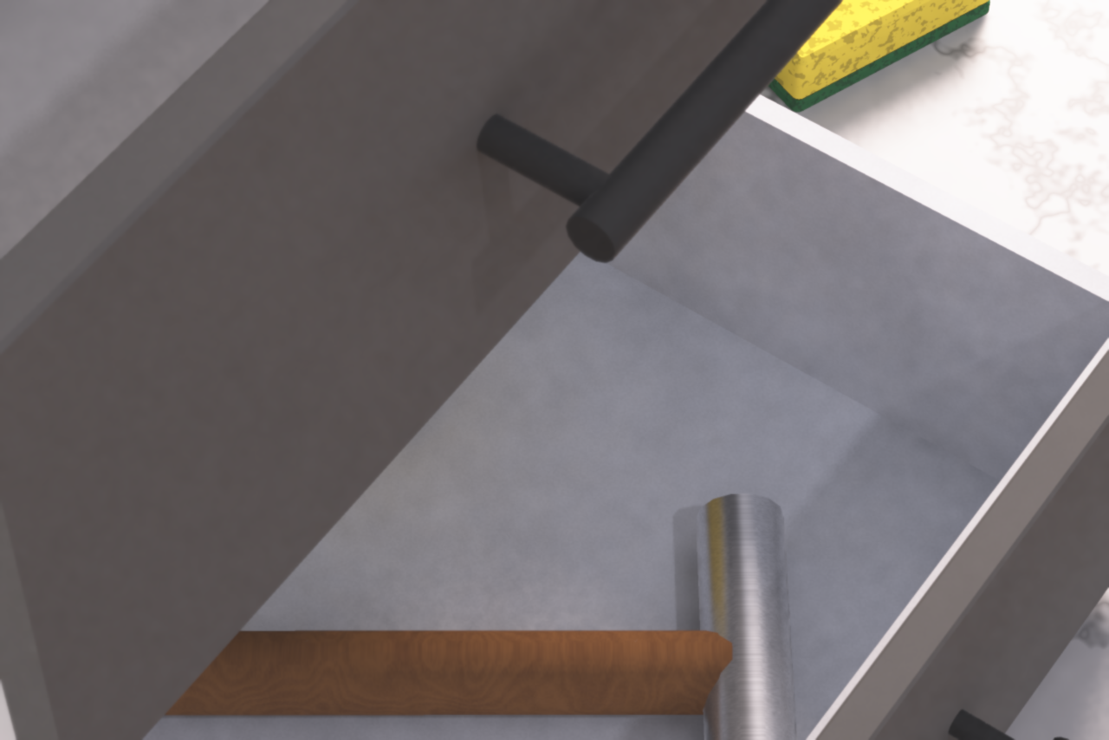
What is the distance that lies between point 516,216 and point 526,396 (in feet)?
1.288

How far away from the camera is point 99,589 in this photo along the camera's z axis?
540 millimetres

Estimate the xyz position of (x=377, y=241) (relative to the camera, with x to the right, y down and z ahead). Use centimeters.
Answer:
(-3.2, -2.3, 56.8)

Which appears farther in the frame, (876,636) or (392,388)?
(876,636)

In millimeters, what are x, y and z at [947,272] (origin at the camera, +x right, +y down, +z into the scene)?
(116, -29, 932)

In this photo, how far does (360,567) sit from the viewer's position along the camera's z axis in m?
0.969

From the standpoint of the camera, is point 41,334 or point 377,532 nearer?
point 41,334

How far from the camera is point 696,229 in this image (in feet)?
3.266

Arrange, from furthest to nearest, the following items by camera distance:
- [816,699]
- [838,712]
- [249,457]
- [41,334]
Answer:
1. [816,699]
2. [838,712]
3. [249,457]
4. [41,334]

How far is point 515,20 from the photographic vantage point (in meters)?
0.572

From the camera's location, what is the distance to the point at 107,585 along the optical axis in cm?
54.2

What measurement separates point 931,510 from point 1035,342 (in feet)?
0.256

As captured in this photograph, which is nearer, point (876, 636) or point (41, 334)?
point (41, 334)

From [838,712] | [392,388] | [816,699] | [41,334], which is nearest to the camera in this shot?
[41,334]

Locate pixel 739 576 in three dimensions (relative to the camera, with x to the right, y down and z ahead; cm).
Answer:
(5.5, 6.1, 93.6)

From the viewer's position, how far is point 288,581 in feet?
3.168

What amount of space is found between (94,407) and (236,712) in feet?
1.413

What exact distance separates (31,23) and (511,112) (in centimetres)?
15.0

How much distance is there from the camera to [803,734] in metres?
0.935

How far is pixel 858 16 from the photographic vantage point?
3.584ft

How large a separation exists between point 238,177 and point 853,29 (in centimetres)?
60.5

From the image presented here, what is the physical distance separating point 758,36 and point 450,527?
406mm

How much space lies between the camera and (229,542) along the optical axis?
0.576 m
